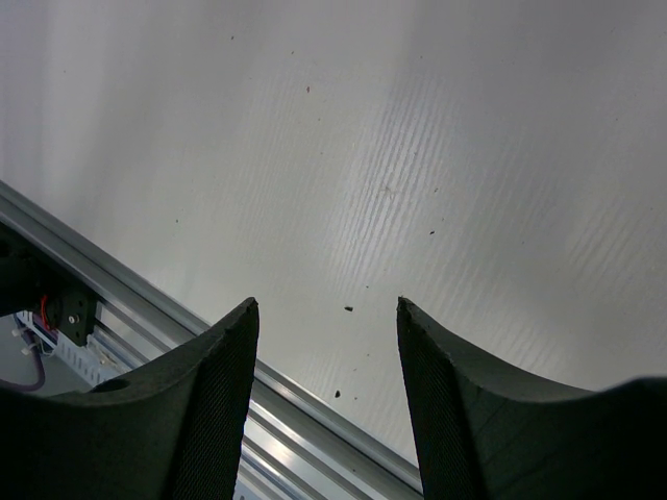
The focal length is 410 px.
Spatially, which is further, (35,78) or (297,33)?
(35,78)

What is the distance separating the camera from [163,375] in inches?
3.20

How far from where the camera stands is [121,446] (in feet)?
0.175

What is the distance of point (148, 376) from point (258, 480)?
332 millimetres

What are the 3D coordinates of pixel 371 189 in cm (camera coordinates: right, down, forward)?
(2.5, -3.9, 25.6)

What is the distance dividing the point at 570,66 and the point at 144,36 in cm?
30.2

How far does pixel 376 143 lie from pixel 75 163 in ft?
1.026

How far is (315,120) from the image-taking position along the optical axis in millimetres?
264

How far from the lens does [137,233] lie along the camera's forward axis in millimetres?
370

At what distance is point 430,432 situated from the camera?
9.8 cm

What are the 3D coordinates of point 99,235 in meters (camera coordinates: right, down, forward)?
(-0.229, -0.015, 0.398)

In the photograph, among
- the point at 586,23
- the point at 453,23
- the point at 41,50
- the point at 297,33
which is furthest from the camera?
the point at 41,50

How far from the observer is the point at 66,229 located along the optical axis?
1.397ft

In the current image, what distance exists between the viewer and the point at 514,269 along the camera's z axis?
8.90 inches

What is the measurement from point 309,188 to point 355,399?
0.154 m

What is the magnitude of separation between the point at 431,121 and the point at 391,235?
0.072m

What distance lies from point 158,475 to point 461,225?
205 mm

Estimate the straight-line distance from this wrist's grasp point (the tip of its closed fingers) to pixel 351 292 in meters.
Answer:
0.130

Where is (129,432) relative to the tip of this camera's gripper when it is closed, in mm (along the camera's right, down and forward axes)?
(-25, 4, -94)

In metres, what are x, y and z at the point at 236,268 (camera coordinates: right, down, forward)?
(-0.075, 0.014, 0.322)

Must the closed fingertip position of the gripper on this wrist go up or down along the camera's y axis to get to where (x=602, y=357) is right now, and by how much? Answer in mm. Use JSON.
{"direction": "down", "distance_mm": 36}

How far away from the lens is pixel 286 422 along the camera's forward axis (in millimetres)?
332

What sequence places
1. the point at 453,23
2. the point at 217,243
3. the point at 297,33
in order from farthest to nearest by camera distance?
the point at 217,243
the point at 297,33
the point at 453,23

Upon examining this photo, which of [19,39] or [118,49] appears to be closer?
[118,49]

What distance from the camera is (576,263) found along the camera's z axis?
0.211m

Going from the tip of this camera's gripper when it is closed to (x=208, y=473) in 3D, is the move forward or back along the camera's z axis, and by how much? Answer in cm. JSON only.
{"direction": "back", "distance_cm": 6.1}

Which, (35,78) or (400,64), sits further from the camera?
(35,78)
